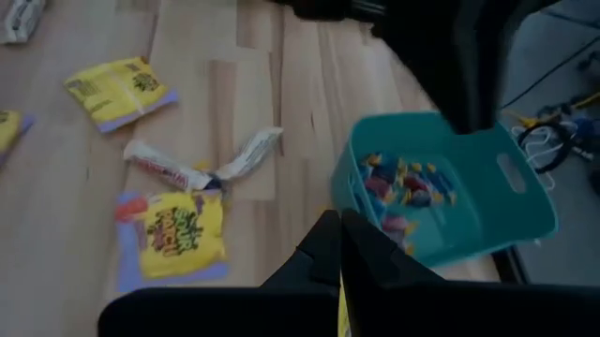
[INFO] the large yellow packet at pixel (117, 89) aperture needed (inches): 2.8
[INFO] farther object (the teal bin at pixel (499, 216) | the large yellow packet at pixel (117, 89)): teal bin
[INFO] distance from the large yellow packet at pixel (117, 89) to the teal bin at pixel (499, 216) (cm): 42.0
